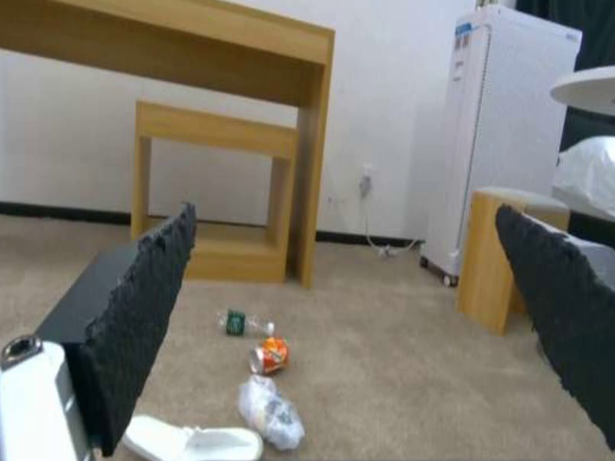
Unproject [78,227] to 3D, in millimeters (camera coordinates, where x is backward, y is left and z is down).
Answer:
(-1756, 1076, -11)

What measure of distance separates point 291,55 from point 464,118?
3.024ft

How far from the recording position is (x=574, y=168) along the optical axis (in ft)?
7.664

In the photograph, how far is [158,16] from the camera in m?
1.250

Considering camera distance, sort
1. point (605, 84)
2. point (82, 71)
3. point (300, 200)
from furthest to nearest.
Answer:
point (82, 71) > point (300, 200) > point (605, 84)

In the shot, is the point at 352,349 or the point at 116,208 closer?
the point at 352,349

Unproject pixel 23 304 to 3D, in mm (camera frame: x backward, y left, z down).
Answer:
(-1088, 822, 161)

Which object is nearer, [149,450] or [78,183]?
[149,450]

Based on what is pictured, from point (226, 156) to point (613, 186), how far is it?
2.259 m

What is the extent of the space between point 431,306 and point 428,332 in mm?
243

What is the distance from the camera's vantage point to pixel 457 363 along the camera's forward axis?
117.8 cm

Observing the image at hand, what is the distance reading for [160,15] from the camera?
1.251 metres

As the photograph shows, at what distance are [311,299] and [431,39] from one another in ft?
5.005

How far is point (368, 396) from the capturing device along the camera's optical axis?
956 millimetres

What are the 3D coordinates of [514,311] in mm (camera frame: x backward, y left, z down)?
(-1658, -954, 279)

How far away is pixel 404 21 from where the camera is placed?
2147mm

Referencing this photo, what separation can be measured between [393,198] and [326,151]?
1.633 ft

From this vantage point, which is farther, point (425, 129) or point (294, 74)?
point (425, 129)

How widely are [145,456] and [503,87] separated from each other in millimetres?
1795

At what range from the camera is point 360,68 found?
6.956ft

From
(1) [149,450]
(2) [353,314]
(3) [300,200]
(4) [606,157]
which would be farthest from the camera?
(4) [606,157]

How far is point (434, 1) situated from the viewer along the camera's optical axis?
2.178 metres

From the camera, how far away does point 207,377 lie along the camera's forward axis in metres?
0.923
